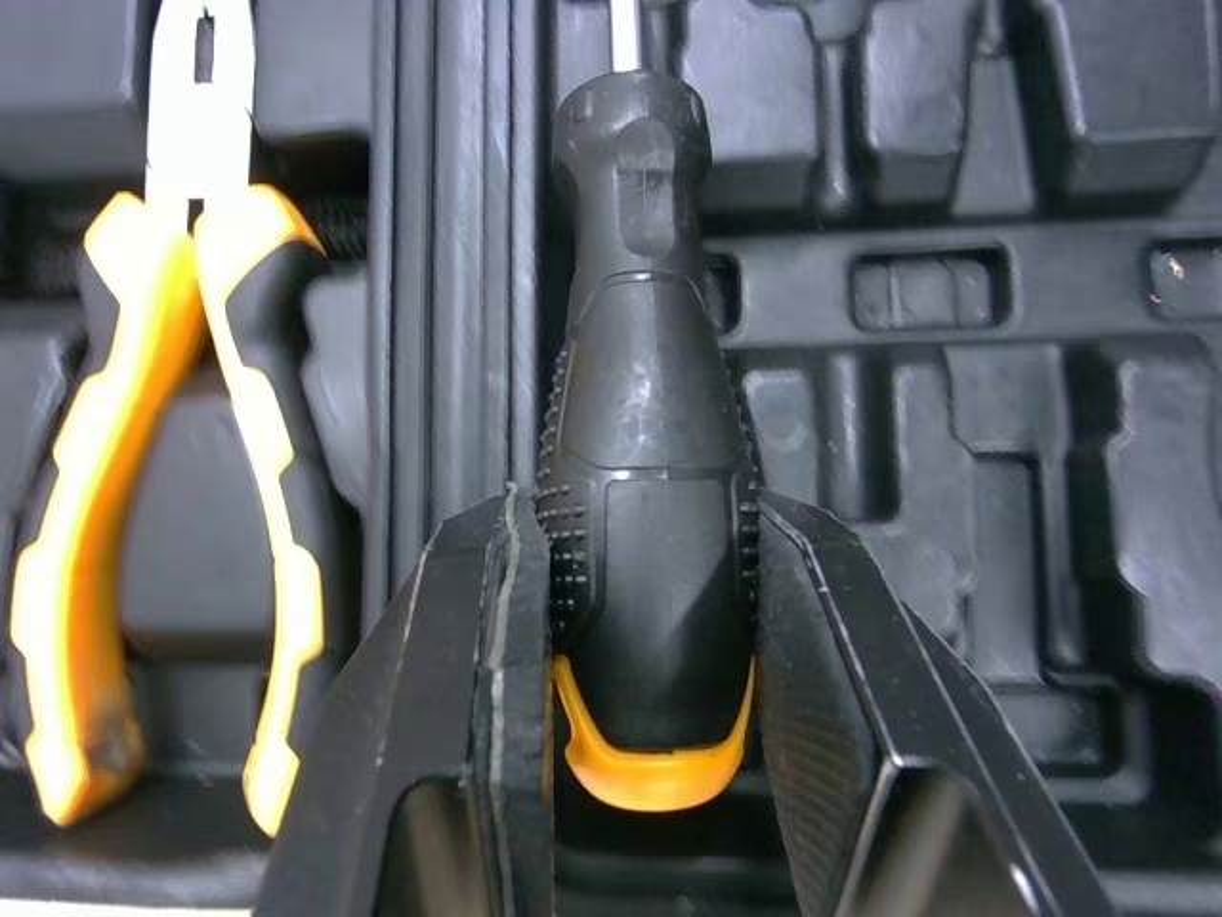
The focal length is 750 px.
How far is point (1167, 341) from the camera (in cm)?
11.2
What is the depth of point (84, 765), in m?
0.12
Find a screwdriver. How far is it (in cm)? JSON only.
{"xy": [646, 469], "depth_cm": 8.4}
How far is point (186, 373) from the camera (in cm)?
12.9
